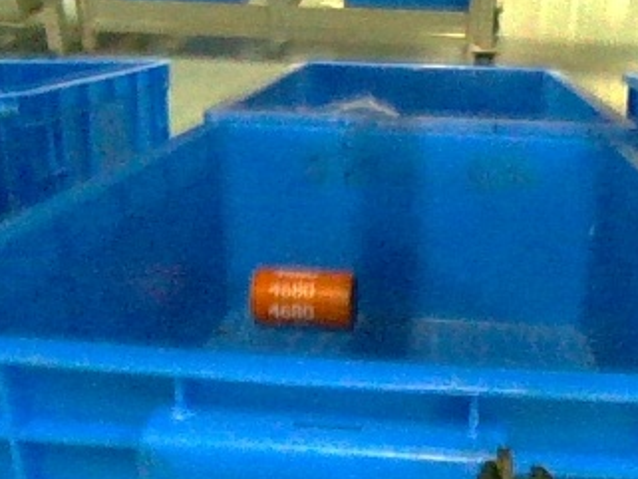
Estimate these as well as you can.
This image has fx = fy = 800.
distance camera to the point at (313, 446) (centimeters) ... 22
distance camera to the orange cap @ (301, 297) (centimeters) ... 61
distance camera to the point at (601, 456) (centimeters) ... 22
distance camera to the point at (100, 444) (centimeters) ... 24
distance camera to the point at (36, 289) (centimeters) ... 37
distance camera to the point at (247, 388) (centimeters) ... 23
